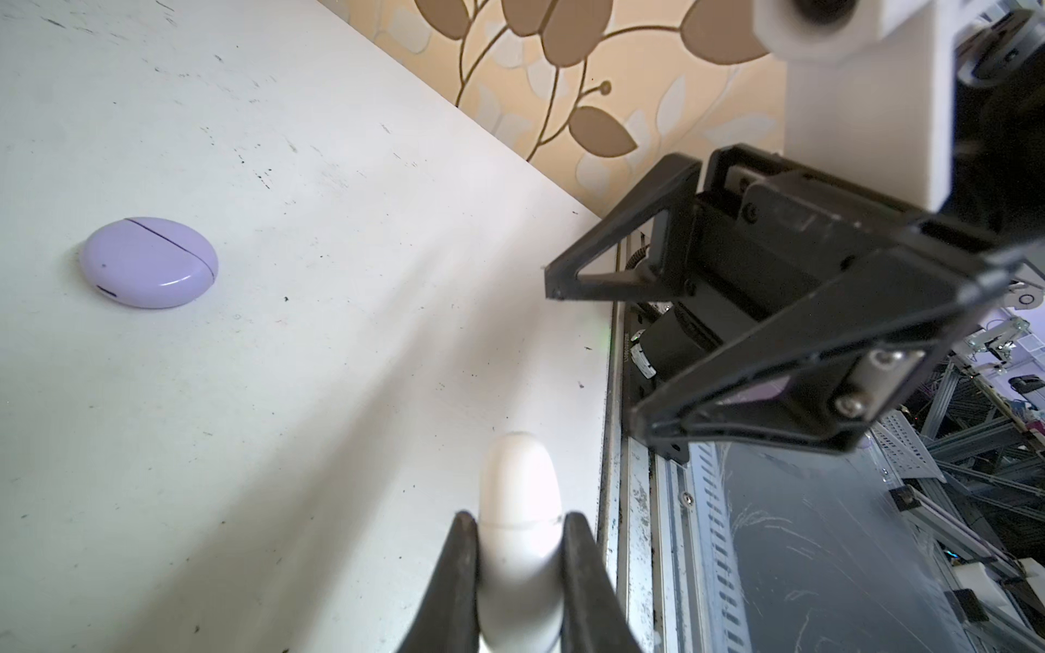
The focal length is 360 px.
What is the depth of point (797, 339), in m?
0.095
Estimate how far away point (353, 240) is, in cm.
28.2
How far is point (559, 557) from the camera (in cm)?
8.0
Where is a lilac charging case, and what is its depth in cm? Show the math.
Location: (147, 262)
Opposite edges: (146, 307), (151, 217)
Span in the image = √((151 - 146)² + (307 - 217)²) = 90 px
Physical span ≈ 4.6 cm
Distance from the camera = focal length × physical span / span in the image = 360 × 4.6 / 90 = 18.4 cm
